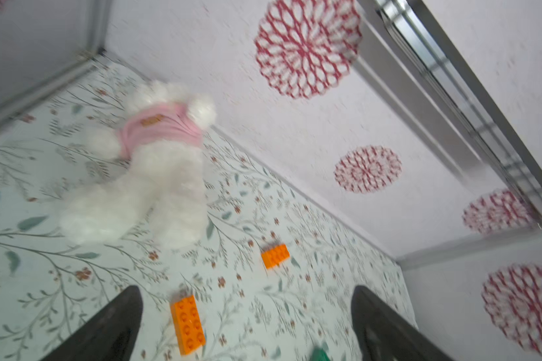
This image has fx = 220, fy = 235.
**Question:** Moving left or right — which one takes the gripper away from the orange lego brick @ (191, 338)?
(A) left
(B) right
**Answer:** (B) right

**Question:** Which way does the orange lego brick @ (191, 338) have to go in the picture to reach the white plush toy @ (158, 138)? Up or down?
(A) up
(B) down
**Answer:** (A) up

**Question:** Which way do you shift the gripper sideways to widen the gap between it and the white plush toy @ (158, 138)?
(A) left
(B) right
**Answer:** (B) right

